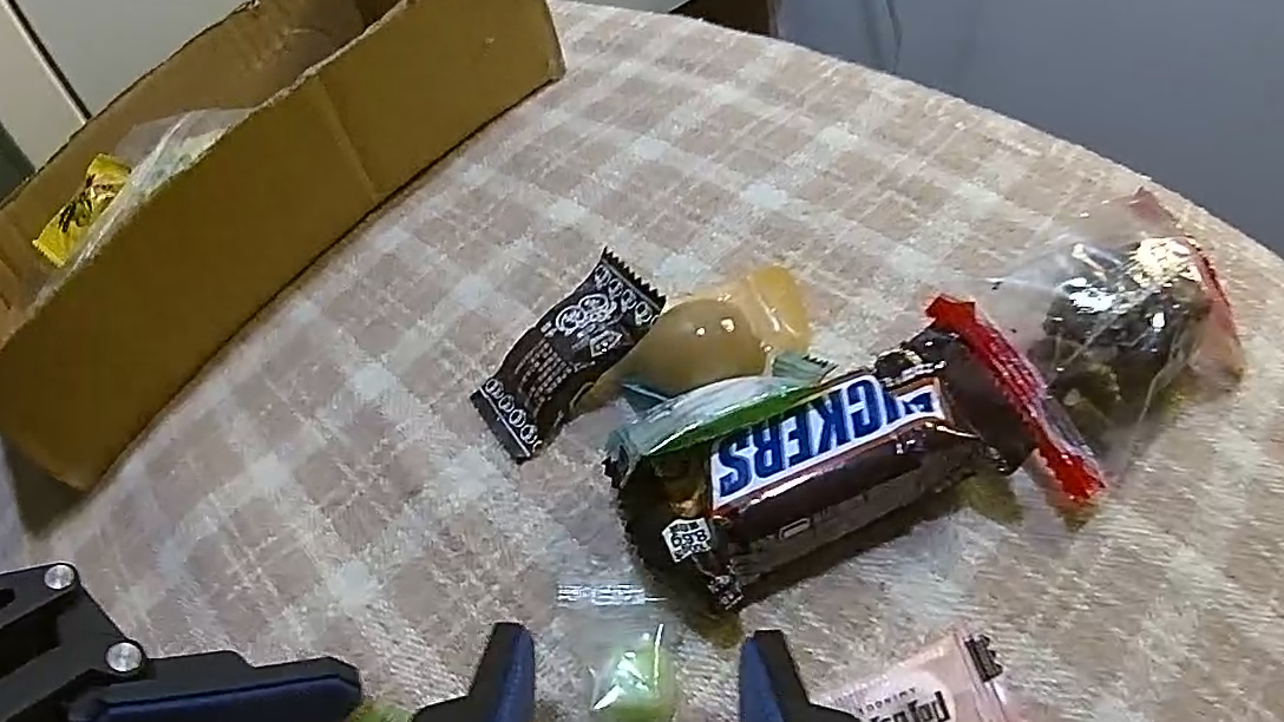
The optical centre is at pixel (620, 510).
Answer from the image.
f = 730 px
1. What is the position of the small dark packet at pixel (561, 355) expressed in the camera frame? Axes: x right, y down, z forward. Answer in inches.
(-0.6, -1.0, 6.6)
